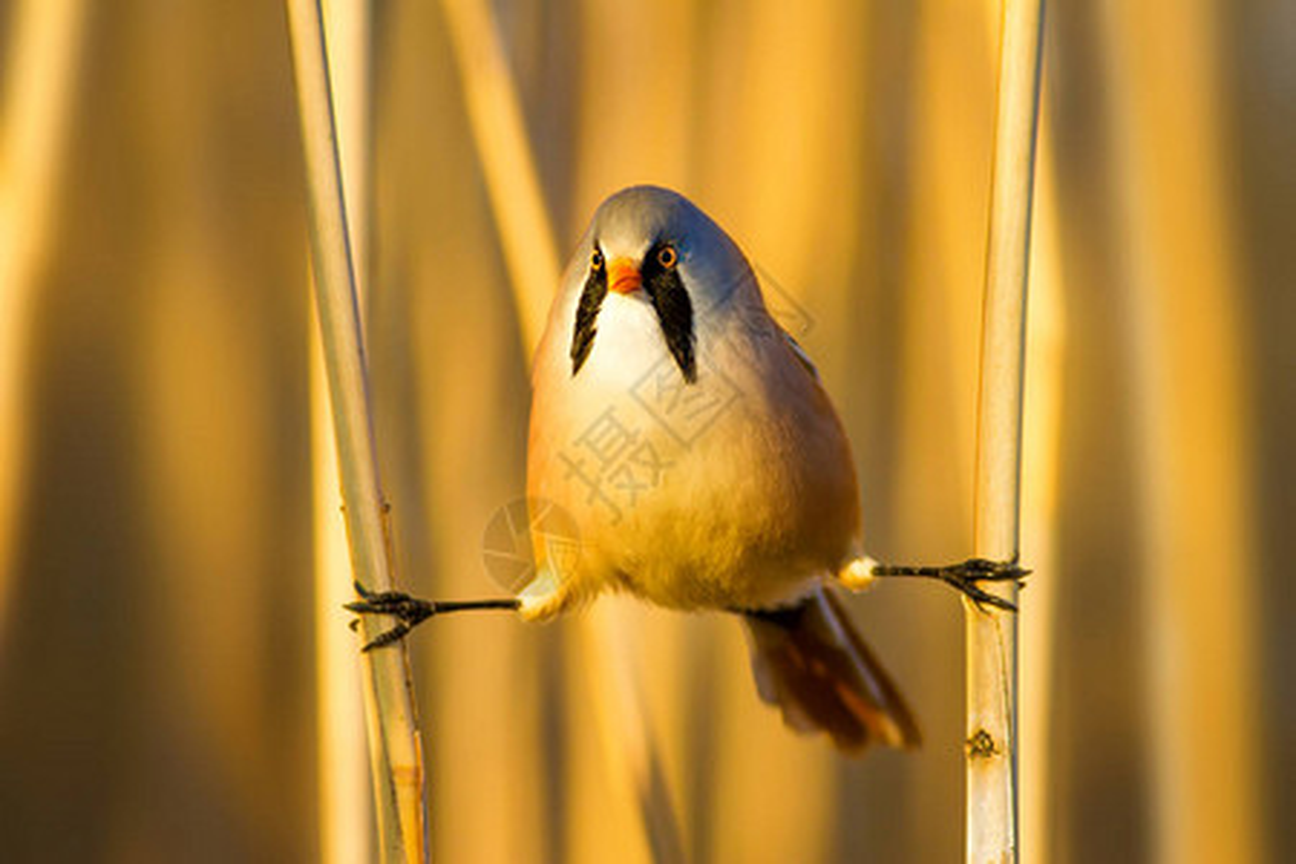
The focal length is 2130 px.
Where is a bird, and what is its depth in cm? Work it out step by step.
Pixel: (701, 468)
Opposite edges: (580, 243), (862, 750)
Apparent span = √((862 - 580)² + (750 - 243)²) = 580 px
True span ≈ 9.9 cm
Distance = focal length × true span / apparent span = 2130 × 9.9 / 580 = 36.4 cm
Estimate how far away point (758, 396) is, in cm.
37.1
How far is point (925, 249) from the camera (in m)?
0.531
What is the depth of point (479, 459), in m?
0.524
